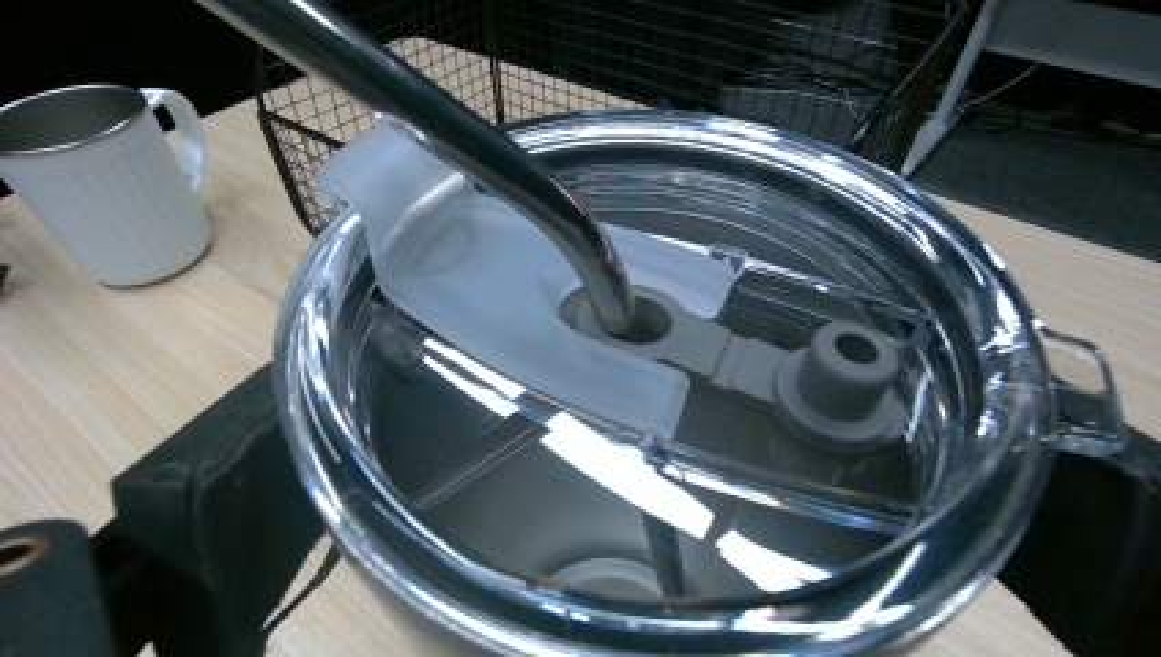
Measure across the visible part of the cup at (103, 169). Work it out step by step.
Actual size ≈ 12.4 cm
Edge pixels: (98, 84), (110, 284)
Apparent size = √((110 - 98)² + (284 - 84)²) = 200 px
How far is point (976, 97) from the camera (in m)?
1.806
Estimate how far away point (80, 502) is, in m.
0.283
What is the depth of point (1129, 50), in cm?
147.3
